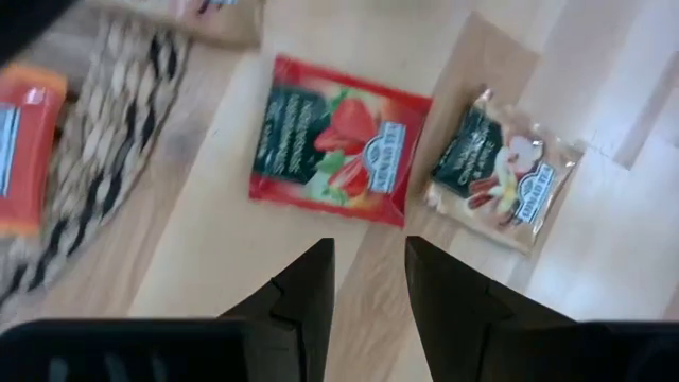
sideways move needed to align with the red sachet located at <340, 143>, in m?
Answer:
Left by 0.011 meters.
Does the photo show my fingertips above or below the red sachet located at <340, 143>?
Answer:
Below.
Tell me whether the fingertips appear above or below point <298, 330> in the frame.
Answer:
Above.
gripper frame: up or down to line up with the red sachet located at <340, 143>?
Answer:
Up.
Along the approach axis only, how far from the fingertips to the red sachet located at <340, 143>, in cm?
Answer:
5.9 centimeters.
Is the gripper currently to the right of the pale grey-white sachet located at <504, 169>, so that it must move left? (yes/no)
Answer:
No.
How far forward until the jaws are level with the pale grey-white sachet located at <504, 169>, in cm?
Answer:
8.0 centimeters.
